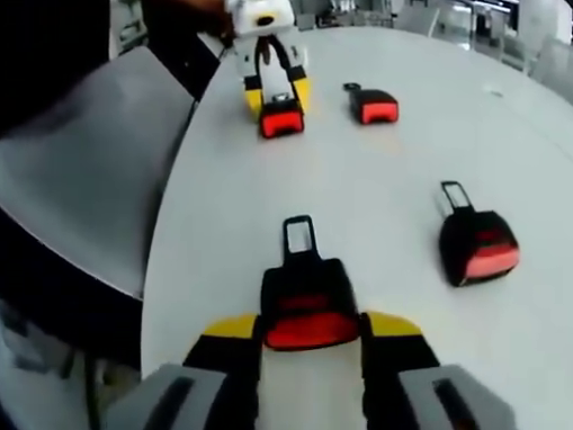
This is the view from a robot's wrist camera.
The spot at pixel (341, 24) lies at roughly 422.9cm from the camera.
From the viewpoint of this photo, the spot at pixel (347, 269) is 14.9cm away.
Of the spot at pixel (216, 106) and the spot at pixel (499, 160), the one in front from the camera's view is the spot at pixel (499, 160).
